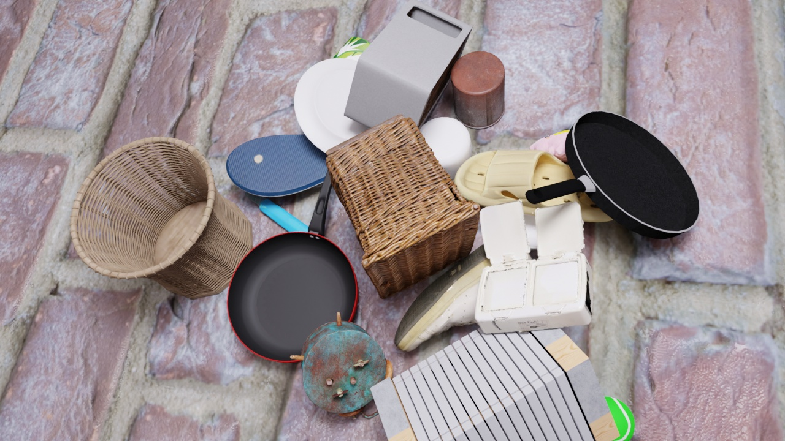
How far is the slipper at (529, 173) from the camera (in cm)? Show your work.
Opposite edges: (461, 195), (609, 216)
Actual span across the line of sight ≈ 22.7 cm
Span in pixels = √((609 − 461)² + (216 − 195)²) = 149 px
Focal length ≈ 560 px
Depth = focal length × actual span ÷ span in pixels = 560 × 22.7 ÷ 149 = 85.3 cm
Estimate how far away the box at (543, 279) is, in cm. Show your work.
Opposite edges: (519, 201), (519, 332)
Actual span across the line of sight ≈ 17.1 cm
Span in pixels = 332 − 201 = 131 px
Depth = focal length × actual span ÷ span in pixels = 560 × 17.1 ÷ 131 = 73.1 cm
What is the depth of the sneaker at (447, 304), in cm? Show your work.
Opposite edges: (394, 339), (489, 265)
Actual span across the line of sight ≈ 18.0 cm
Span in pixels = √((489 − 394)² + (339 − 265)²) = 120 px
Depth = focal length × actual span ÷ span in pixels = 560 × 18.0 ÷ 120 = 84.0 cm
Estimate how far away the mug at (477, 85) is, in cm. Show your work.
Opposite edges: (477, 51), (477, 129)
Actual span across the line of sight ≈ 13.4 cm
Span in pixels = 129 − 51 = 78 px
Depth = focal length × actual span ÷ span in pixels = 560 × 13.4 ÷ 78 = 96.2 cm
